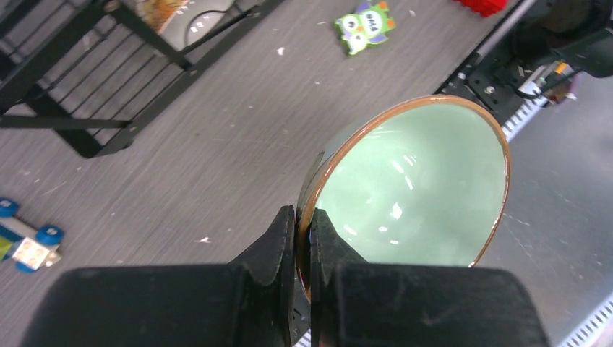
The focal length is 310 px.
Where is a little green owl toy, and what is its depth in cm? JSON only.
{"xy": [364, 25], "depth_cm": 39.6}
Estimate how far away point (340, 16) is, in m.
0.409
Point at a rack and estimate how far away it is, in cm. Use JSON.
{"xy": [95, 74], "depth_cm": 38.9}
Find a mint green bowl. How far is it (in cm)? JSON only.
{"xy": [407, 180], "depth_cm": 17.6}
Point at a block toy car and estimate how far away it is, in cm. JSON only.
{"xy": [28, 245], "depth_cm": 38.9}
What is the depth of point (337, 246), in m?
0.092
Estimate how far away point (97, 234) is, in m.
0.426
